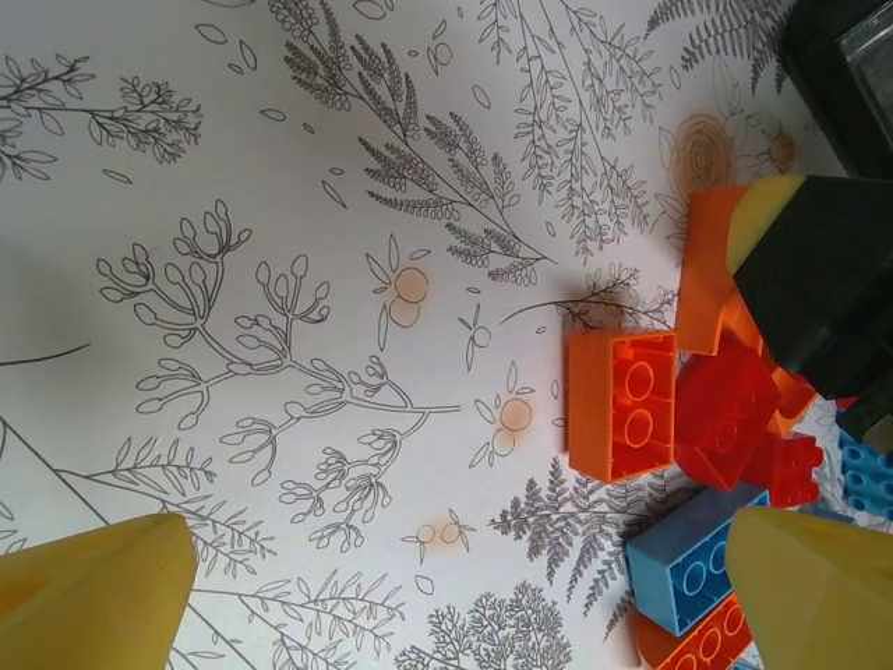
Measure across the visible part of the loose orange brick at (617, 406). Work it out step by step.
Actual size ≈ 3.7 cm
Endpoints: (565, 406), (674, 406)
Size in pixels = 674 - 565 = 109 px
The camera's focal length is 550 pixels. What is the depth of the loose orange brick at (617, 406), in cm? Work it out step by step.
Depth = focal length * actual size / size in pixels = 550 * 3.7 / 109 = 18.7 cm
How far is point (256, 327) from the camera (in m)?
0.138
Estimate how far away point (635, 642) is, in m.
0.224
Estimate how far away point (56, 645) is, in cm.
6.4
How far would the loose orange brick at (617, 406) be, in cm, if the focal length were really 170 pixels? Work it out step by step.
Depth = focal length * actual size / size in pixels = 170 * 3.7 / 109 = 5.8 cm
